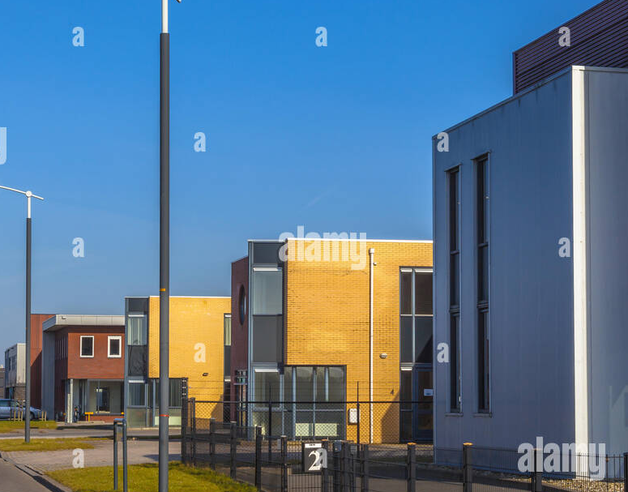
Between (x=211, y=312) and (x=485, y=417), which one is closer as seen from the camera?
(x=485, y=417)

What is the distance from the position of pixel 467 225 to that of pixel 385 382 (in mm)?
18367

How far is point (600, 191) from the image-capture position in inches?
910

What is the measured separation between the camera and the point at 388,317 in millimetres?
45313

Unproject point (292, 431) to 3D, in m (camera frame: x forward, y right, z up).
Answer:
(43.31, -0.84, -7.11)

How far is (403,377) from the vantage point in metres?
45.5

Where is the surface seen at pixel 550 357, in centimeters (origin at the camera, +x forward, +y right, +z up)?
(2323, 486, -228)

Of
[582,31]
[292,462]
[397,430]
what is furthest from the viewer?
[397,430]

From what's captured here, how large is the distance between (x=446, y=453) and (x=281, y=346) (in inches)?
749

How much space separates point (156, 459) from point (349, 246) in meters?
14.3

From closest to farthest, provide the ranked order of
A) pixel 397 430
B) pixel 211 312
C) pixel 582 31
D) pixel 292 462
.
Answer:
pixel 292 462 < pixel 582 31 < pixel 397 430 < pixel 211 312

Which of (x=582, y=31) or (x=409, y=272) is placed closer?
(x=582, y=31)

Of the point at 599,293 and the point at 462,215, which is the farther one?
the point at 462,215

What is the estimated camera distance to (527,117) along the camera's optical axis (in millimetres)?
24987

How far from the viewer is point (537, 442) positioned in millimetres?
22142

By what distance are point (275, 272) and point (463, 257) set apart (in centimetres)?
1840

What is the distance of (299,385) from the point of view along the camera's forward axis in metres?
45.2

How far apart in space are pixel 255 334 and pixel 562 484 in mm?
25124

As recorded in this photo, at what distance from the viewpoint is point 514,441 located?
80.3 feet

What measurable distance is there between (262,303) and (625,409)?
24.6 meters

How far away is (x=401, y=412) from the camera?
1736 inches

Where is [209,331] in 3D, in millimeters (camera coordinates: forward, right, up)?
(61420, -5659, -4611)

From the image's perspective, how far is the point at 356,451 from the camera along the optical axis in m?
17.9
